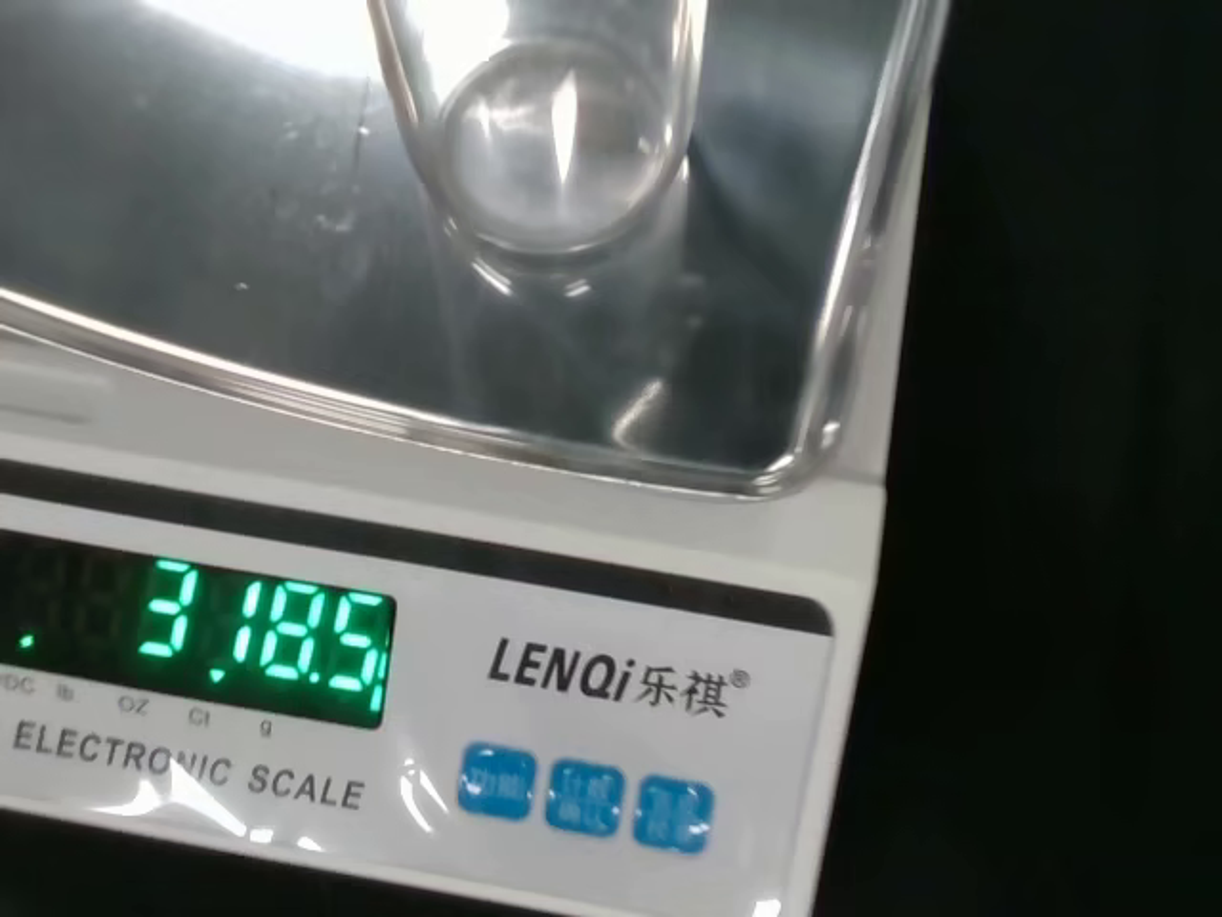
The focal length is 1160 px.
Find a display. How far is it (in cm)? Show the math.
Pixel: (172, 625)
Endpoints: (178, 694), (202, 564)
Span in the image = sqrt((202 - 178)^2 + (694 - 564)^2) = 132 px
Physical span: about 2.5 cm
Distance = focal length * physical span / span in the image = 1160 * 2.5 / 132 = 22.0 cm
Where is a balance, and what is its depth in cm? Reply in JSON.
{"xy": [451, 344], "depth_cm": 19.4}
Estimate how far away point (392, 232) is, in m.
0.20
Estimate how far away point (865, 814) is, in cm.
23.1
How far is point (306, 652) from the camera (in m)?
0.21
